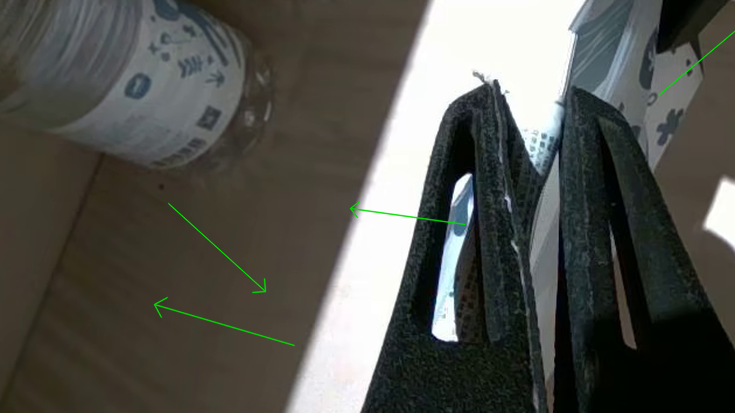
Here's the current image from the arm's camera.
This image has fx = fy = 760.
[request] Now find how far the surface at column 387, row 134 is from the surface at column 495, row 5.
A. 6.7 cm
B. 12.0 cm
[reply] A
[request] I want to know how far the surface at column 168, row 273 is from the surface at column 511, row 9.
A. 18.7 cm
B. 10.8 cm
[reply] A
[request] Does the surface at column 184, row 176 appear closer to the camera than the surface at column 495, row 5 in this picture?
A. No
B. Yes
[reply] A
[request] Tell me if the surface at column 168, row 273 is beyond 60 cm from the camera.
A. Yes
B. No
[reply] B
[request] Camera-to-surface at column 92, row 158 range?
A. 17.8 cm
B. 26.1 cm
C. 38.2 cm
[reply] C
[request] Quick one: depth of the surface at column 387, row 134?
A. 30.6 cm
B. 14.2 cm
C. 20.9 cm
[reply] A
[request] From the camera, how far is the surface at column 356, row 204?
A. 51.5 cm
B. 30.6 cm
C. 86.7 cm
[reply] B
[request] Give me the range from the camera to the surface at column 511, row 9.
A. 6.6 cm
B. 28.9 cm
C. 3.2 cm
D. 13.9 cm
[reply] B
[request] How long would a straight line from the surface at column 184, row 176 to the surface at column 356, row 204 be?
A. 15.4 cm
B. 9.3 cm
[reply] B
